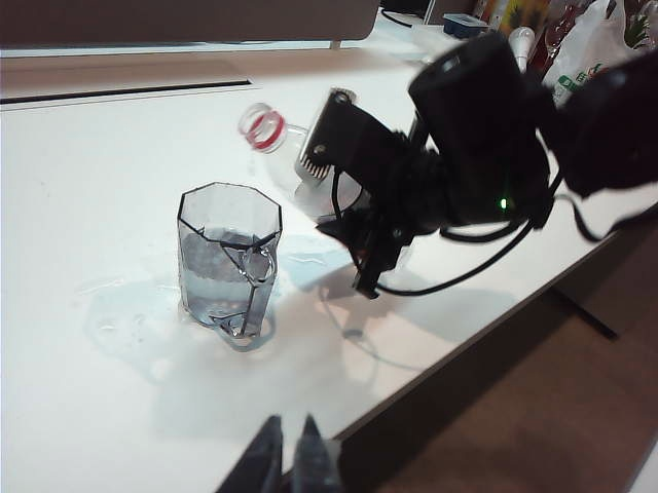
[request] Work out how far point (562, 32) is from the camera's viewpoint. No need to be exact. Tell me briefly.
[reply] It's 124 cm away.
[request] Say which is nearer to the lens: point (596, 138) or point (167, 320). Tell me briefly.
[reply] Point (596, 138), I think.
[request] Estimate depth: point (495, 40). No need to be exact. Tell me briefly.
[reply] Close to 26 cm.
